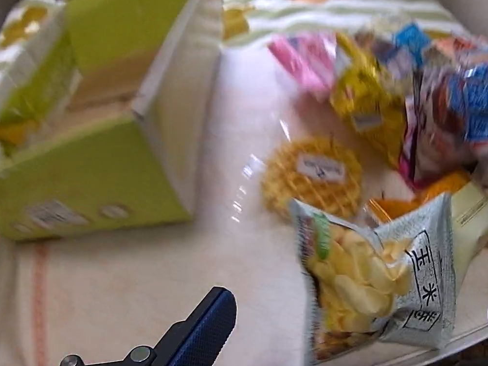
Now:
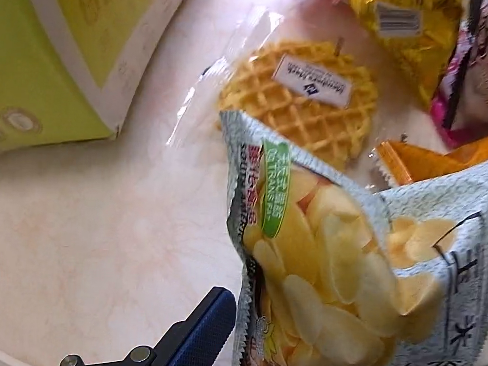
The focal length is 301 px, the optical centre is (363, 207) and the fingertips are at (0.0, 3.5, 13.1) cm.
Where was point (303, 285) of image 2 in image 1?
[344, 278]
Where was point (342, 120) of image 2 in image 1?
[343, 190]
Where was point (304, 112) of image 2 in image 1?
[320, 189]
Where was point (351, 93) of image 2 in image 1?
[345, 171]
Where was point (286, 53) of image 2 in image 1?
[300, 151]
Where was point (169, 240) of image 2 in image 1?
[245, 281]
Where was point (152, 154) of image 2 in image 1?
[219, 227]
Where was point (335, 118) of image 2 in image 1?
[339, 190]
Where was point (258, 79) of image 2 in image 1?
[286, 172]
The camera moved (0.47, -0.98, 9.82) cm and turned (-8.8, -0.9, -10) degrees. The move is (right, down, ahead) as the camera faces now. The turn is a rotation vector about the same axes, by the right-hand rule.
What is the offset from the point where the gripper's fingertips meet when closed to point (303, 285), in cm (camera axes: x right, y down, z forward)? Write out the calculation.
In image 1: (344, 278)
Lens distortion: small
With the camera's turn undone = (344, 278) rotated by (8.8, 0.9, 10) degrees = (341, 227)
Disparity in y = 227 - 285 = -58 px
Pixels from centre = 227 - 207 = 20 px
Depth = (focal length · move down - pixels from centre · move ahead) / disparity = (301 · (-0.98) - 20 · 9.82) / (-58) = (-294.98 - 196.4) / (-58) = -491.38 / (-58) = 8.5 cm
Right of the camera ≈ -1.8 cm
Down from the camera ≈ 2.3 cm
Offset = (right, down, depth) - fingertips = (-1.8, 2.3, 8.5) - (0.0, 3.5, 13.1) = (-1.8, -1.2, -4.6) cm
Is that point where the fingertips would close? no
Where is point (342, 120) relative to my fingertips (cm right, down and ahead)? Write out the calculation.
In image 1: (343, 190)
Lens distortion: too large to triangulate
Depth ≈ 16.7 cm
Right of the camera ≈ -1.2 cm
Down from the camera ≈ -5.0 cm
Offset = (right, down, depth) - fingertips = (-1.2, -5.0, 16.7) - (0.0, 3.5, 13.1) = (-1.2, -8.5, 3.6) cm
Is that point where the fingertips would close? no
